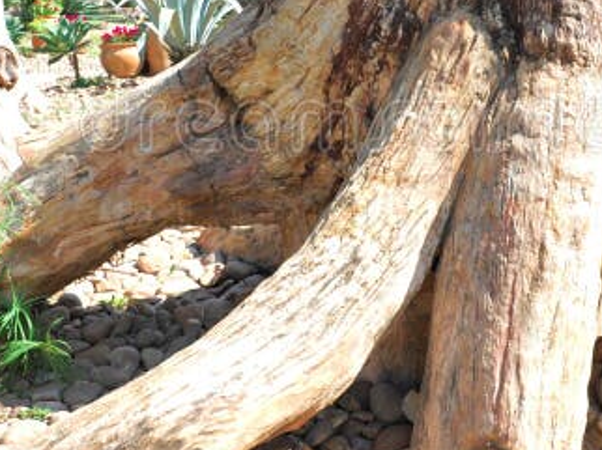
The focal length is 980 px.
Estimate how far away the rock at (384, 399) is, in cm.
237.1
